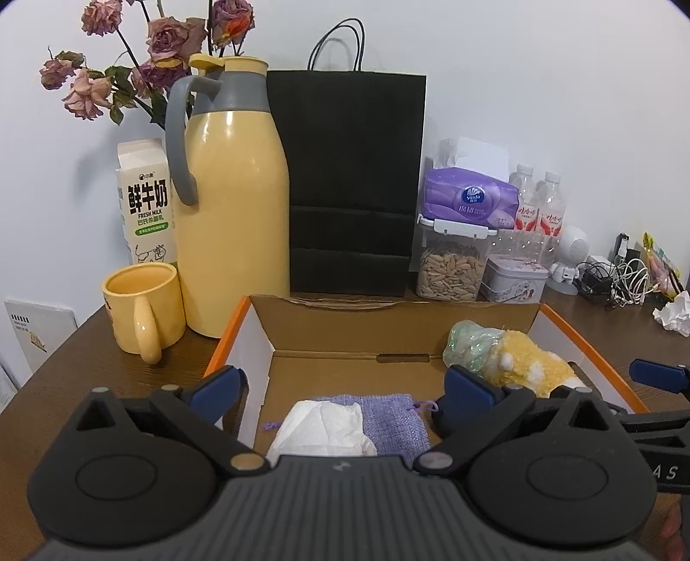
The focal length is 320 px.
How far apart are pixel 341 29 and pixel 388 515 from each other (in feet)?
1.955

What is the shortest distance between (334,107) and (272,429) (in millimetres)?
388

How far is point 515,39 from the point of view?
1.302 ft

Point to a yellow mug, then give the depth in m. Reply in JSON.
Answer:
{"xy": [141, 306], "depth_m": 0.271}

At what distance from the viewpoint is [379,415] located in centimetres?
23.5

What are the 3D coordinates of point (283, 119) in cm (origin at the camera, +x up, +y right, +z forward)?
(23.2, -8.2, 39.4)

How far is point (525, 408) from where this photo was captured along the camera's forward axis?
78mm

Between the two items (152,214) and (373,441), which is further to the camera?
(152,214)

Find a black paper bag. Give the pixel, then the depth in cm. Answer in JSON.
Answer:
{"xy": [352, 181], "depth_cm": 42.3}

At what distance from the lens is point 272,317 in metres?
0.311

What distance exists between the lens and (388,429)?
8.68 inches

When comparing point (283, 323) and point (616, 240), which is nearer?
point (283, 323)

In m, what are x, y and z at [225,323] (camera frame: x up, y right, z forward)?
(-0.038, -0.130, 0.338)

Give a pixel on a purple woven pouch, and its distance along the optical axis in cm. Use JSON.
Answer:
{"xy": [392, 419], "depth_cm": 22.9}

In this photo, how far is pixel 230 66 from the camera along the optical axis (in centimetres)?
25.4

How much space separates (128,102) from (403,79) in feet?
1.249

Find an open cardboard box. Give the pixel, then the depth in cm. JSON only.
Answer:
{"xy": [388, 304], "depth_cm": 30.9}

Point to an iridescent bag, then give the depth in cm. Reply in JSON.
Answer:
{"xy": [468, 345], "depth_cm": 28.2}

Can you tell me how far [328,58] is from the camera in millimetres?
435

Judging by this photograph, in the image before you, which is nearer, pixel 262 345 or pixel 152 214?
pixel 262 345

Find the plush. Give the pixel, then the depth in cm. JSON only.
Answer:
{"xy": [529, 370], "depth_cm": 21.8}

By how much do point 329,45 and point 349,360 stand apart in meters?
0.488

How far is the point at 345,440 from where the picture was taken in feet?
0.669
